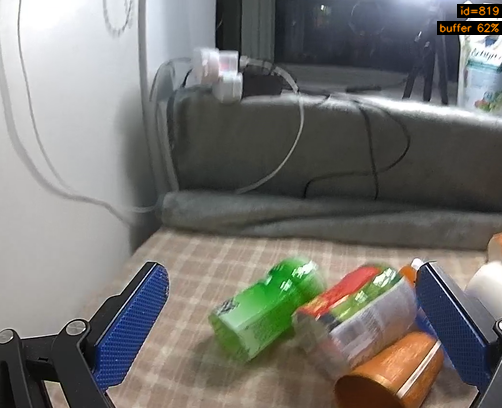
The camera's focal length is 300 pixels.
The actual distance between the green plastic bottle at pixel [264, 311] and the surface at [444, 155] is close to 332 mm.
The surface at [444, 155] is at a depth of 360 mm.
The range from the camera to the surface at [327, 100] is 391 mm.
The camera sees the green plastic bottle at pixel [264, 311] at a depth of 252 mm.
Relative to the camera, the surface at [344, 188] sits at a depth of 428 mm.
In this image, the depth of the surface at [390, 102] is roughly 382 mm.
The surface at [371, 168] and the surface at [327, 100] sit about 118 mm from each other.
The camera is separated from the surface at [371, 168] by 402 mm.
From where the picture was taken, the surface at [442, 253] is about 372 mm away.
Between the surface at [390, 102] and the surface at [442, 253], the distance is 243 mm.
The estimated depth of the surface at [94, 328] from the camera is 74 mm.
